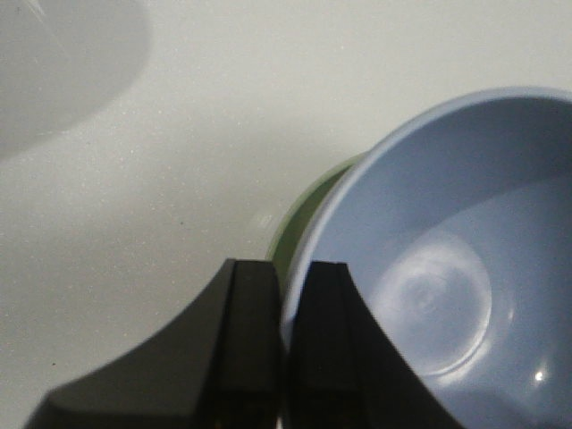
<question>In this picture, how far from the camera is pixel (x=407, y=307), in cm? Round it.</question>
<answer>16 cm</answer>
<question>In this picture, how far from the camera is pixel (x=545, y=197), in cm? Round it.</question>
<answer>15 cm</answer>
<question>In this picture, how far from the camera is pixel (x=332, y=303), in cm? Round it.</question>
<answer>10 cm</answer>
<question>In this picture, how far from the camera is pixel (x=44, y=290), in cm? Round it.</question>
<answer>21 cm</answer>
